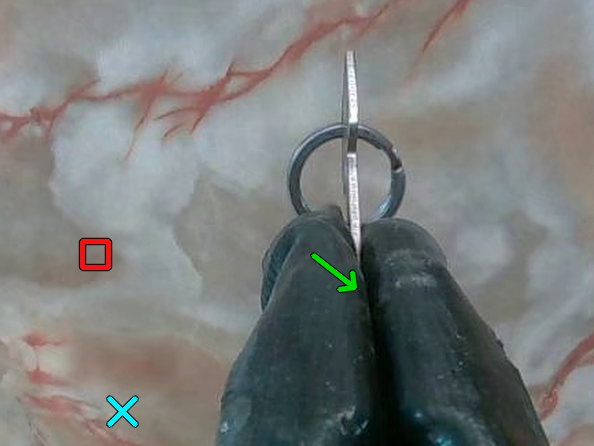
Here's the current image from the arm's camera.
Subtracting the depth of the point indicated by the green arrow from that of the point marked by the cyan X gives 222 mm.
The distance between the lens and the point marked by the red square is 244 mm.
